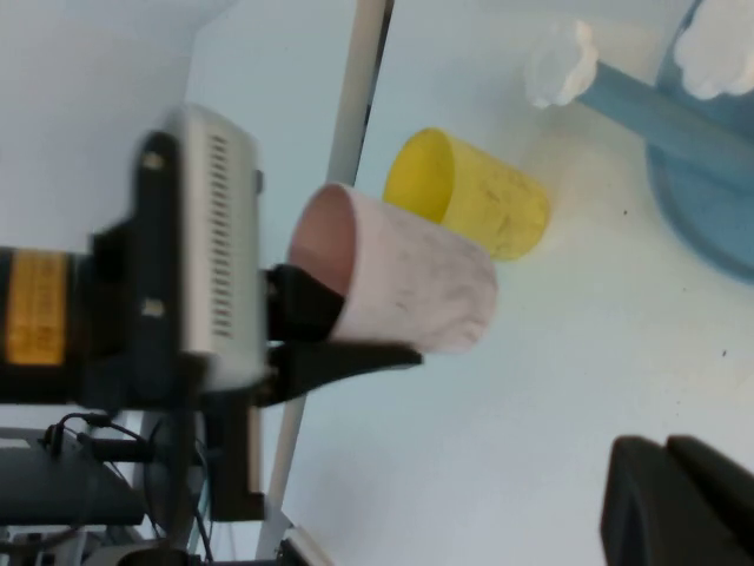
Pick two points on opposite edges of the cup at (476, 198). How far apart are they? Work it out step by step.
True size ≈ 10.4 cm
Edges: (397, 156), (542, 233)
Size in the image = √((542 - 397)² + (233 - 156)²) = 164 px
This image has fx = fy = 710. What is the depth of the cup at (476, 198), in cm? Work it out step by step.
Distance from the camera = focal length · true size / size in the image = 710 · 10.4 / 164 = 45.0 cm
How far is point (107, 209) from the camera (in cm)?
129.4
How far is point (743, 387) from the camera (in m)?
0.333
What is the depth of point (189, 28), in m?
1.220
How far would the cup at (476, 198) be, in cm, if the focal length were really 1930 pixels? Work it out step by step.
Distance from the camera = focal length · true size / size in the image = 1930 · 10.4 / 164 = 122.4 cm
